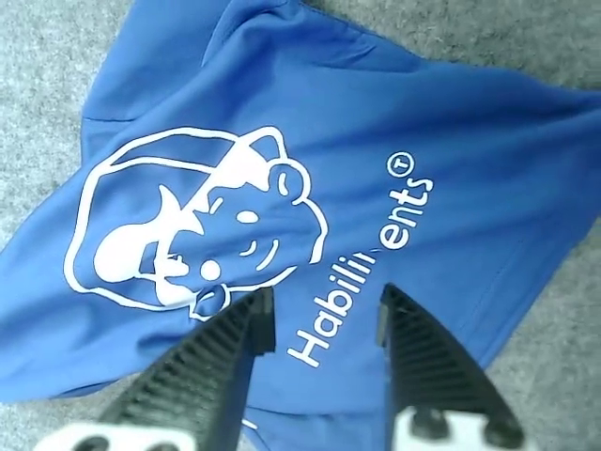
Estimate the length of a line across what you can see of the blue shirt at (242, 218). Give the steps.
Physical size ≈ 24.8 cm
Edges: (63, 184), (549, 277)
Size in the image = √((549 − 63)² + (277 − 184)²) = 495 px
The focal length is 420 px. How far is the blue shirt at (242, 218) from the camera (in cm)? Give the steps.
Depth = focal length × physical size ÷ size in the image = 420 × 24.8 ÷ 495 = 21.0 cm
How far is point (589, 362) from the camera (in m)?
0.225
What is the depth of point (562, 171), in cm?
19.1
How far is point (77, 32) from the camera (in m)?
0.220
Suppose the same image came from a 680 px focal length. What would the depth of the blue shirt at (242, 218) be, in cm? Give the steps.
Depth = focal length × physical size ÷ size in the image = 680 × 24.8 ÷ 495 = 34.1 cm
